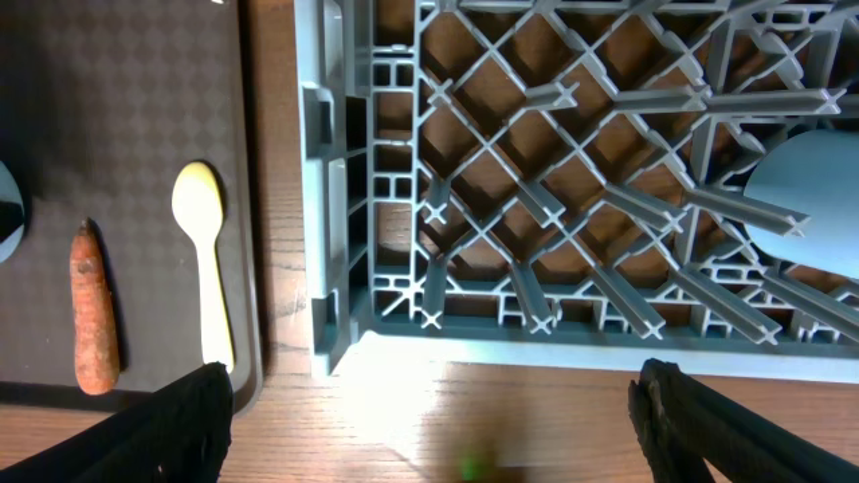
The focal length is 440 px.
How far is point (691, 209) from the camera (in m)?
0.266
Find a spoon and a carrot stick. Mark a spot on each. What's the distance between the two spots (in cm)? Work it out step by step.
Spoon: pixel (197, 212), depth: about 29.4 cm
Carrot stick: pixel (97, 348), depth: about 31.0 cm
Difference in the image plane: about 12.6 cm
Depth difference = 31.0 - 29.4 = 1.6 cm
Total distance = sqrt(difference in the image plane^2 + depth difference^2) = sqrt(12.6^2 + 1.6^2) = 12.7 cm
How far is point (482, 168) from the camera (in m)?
0.282
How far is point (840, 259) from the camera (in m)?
0.203
